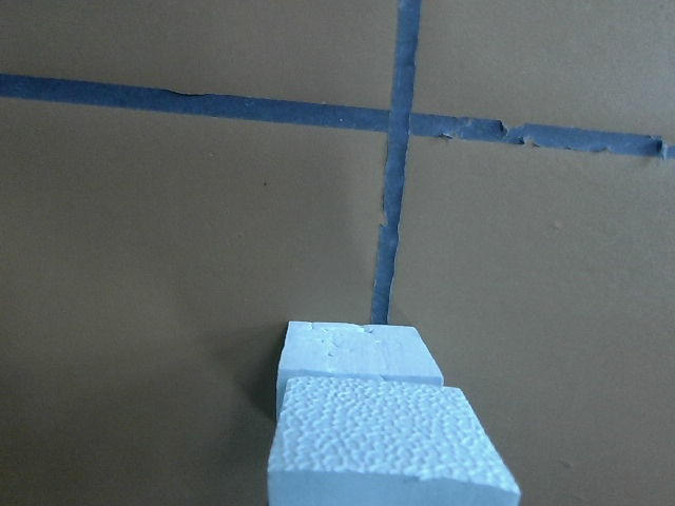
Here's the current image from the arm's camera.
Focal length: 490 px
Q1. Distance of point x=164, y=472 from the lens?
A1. Point x=164, y=472 sits about 9.5 inches away.

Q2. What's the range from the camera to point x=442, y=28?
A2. Maybe 8.5 inches.

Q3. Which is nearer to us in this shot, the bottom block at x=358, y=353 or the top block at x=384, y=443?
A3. The top block, it seems.

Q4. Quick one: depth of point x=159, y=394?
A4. Looks like 9.2 inches.

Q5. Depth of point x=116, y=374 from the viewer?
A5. It's about 9.1 inches away.

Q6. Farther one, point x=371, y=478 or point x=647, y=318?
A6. Point x=647, y=318 is further.

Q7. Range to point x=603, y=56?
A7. I'd say 8.7 inches.

